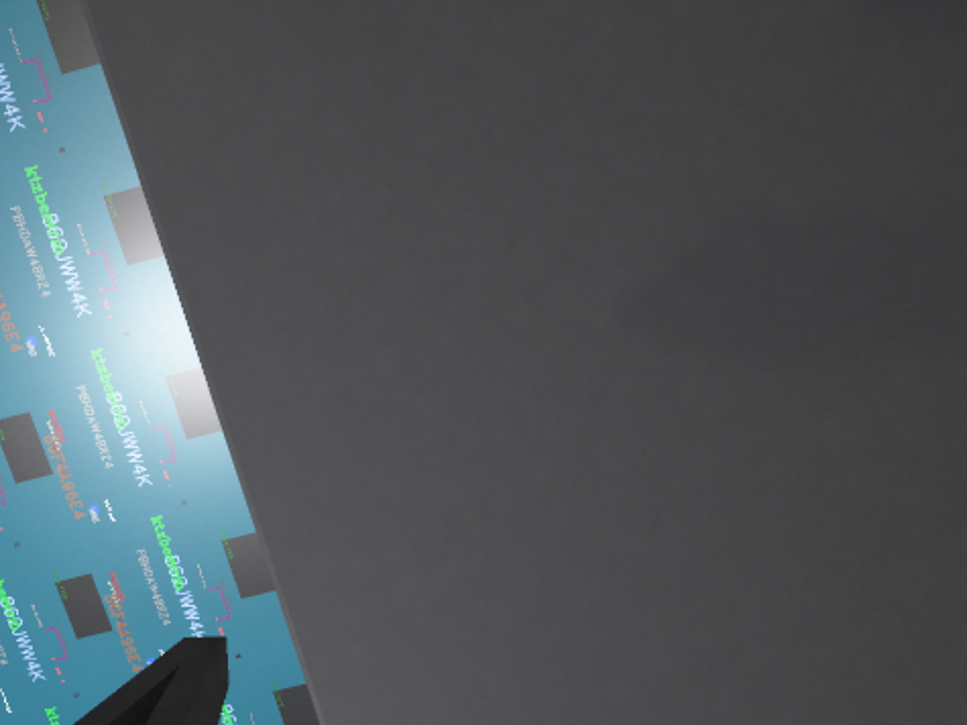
how far should the hand go to the side and up or down to be in front of the point at 642,94 Translate 29 millimetres right and 58 millimetres up.
How far are the fingers' ends from the point at 965,664? 226 millimetres in a straight line.
In the gripper's own coordinates, how far up or down is the point at 548,15 from its approach axis? About 75 millimetres up.
